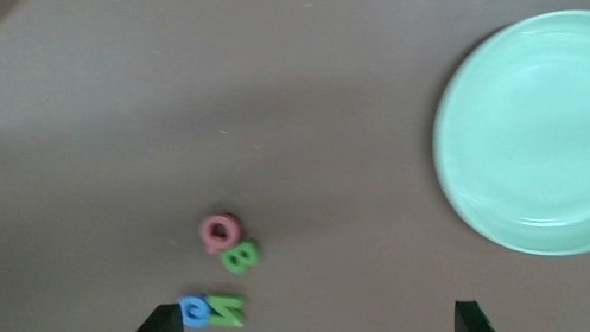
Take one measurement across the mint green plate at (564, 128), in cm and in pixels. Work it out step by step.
Actual size ~ 19.7 cm
Edges: (564, 12), (564, 254)
Apparent size = 254 - 12 = 242 px
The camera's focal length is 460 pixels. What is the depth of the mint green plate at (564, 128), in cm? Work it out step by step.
Depth = focal length * actual size / apparent size = 460 * 19.7 / 242 = 37.4 cm
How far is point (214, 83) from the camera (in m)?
0.388
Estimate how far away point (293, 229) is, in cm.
41.2
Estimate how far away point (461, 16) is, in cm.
37.0
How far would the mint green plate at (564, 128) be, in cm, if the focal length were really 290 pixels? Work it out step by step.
Depth = focal length * actual size / apparent size = 290 * 19.7 / 242 = 23.6 cm
